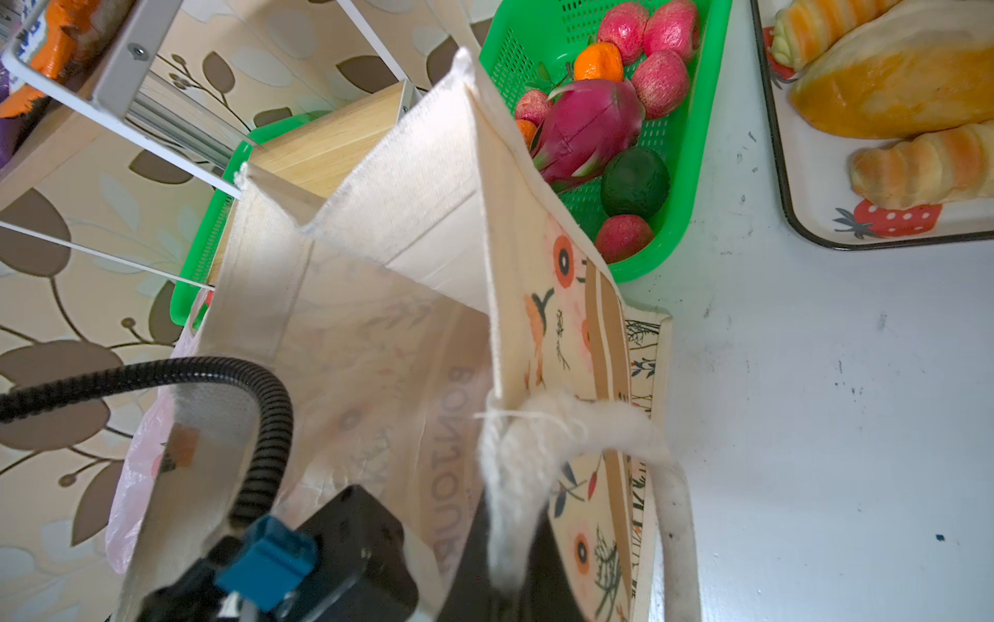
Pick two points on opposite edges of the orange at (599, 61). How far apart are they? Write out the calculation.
Actual size ≈ 5.2 cm
Edges: (576, 60), (622, 62)
Size in pixels = √((622 − 576)² + (62 − 60)²) = 46 px
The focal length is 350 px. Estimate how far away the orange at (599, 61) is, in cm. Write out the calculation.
Distance = focal length × actual size ÷ size in pixels = 350 × 5.2 ÷ 46 = 39.6 cm
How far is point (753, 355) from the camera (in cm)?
29.7
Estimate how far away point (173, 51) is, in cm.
55.2
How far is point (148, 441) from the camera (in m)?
0.468
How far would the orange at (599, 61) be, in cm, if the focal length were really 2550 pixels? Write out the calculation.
Distance = focal length × actual size ÷ size in pixels = 2550 × 5.2 ÷ 46 = 288.3 cm
